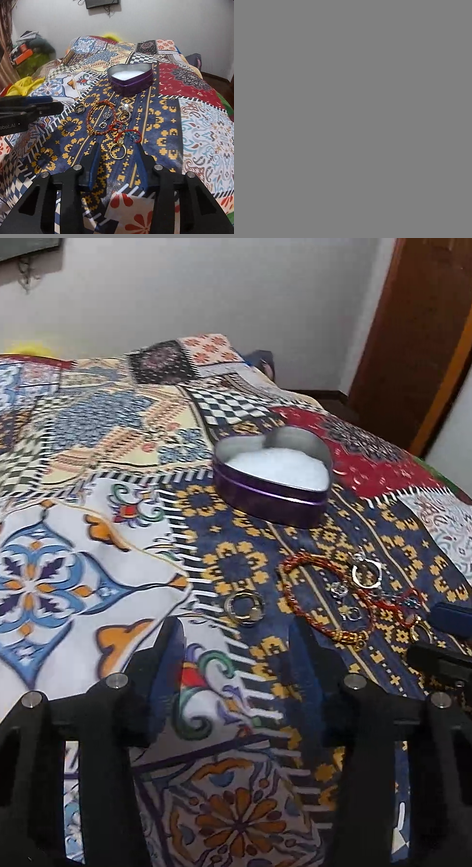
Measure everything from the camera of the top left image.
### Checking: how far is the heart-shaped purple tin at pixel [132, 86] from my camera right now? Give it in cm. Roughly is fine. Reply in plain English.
The heart-shaped purple tin at pixel [132, 86] sits about 19 centimeters away.

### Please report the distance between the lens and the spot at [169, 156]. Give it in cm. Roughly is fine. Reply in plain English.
About 11 centimeters from the camera.

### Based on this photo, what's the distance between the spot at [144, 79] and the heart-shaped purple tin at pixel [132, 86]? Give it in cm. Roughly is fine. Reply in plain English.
About 3 centimeters apart.

